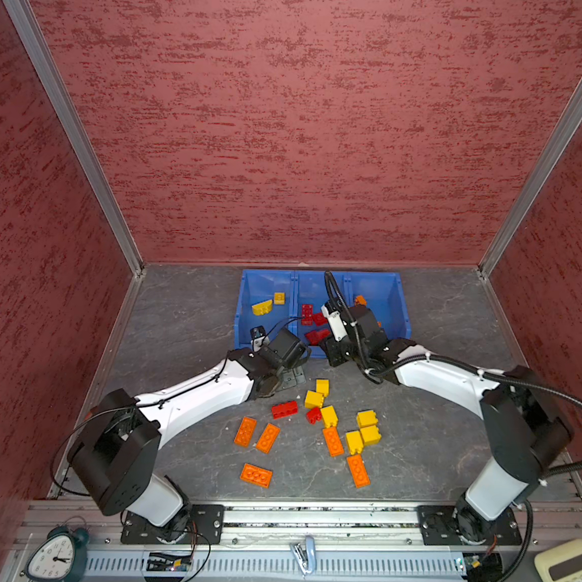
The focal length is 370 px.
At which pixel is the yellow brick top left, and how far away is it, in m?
(258, 309), 1.095 m
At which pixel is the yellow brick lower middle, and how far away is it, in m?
(354, 438), 0.853 m
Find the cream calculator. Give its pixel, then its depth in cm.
(576, 574), 69.3 cm
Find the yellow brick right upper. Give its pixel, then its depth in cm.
(365, 418), 88.7 cm
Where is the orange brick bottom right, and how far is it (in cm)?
(361, 476), 81.7 cm
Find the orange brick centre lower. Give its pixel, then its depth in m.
(332, 437), 0.872 m
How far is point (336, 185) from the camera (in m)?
1.021
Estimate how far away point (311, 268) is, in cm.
125.7
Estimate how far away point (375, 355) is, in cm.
67.7
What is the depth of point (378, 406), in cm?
93.3
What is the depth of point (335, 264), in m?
1.270
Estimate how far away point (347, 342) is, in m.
0.793
